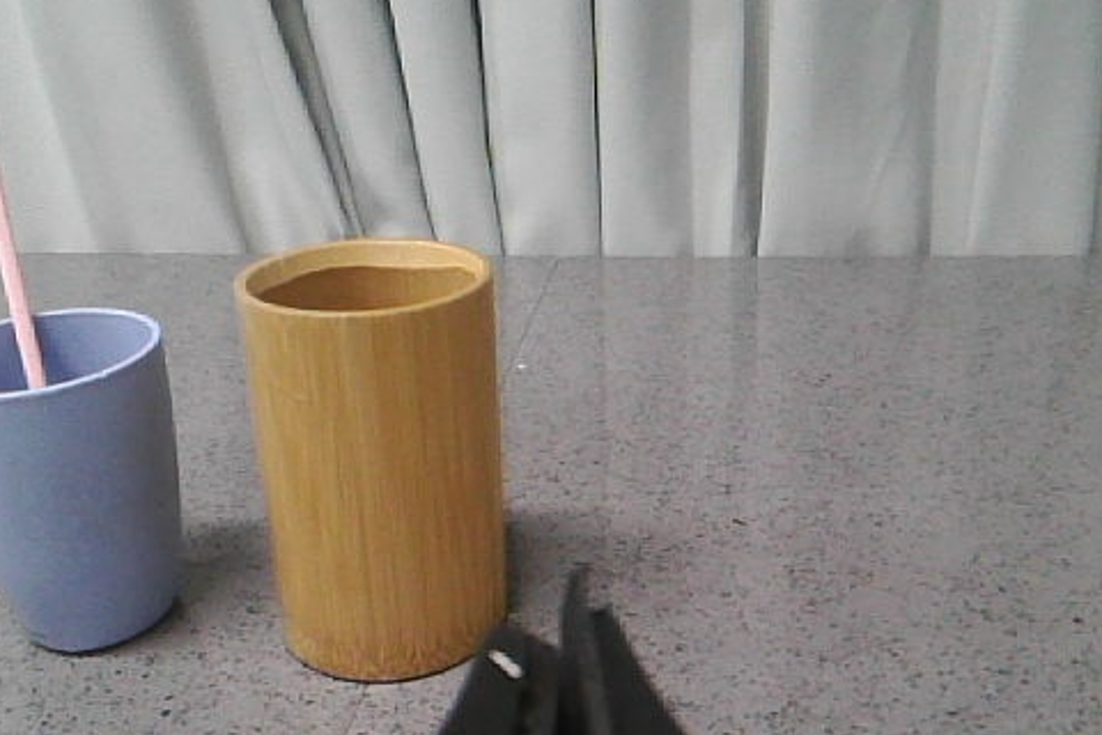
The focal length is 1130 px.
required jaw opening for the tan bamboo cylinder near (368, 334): 0.076 meters
